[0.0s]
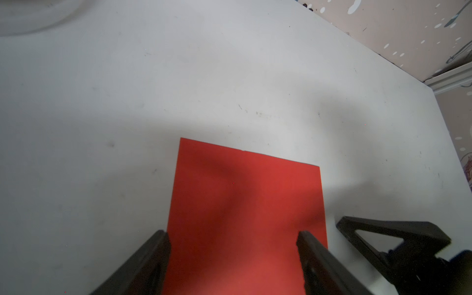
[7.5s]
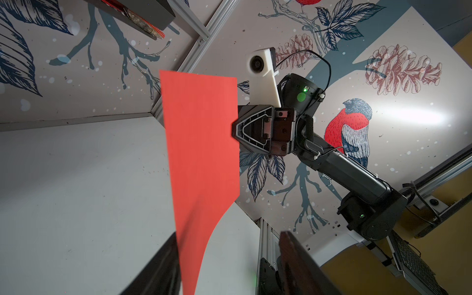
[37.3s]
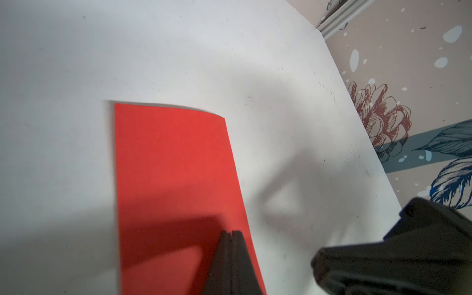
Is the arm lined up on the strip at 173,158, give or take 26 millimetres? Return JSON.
{"value": false}

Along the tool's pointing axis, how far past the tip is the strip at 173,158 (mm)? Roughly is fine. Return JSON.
{"value_mm": 21}

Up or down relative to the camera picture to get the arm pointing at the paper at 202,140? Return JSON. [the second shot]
{"value": "up"}

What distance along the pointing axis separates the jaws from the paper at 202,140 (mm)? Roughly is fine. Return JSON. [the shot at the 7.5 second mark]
{"value_mm": 42}

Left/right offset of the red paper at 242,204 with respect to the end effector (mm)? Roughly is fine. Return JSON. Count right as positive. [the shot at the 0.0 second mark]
{"right_mm": 7}

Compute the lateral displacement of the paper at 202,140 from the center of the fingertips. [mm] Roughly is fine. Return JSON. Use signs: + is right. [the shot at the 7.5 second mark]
{"right_mm": -22}

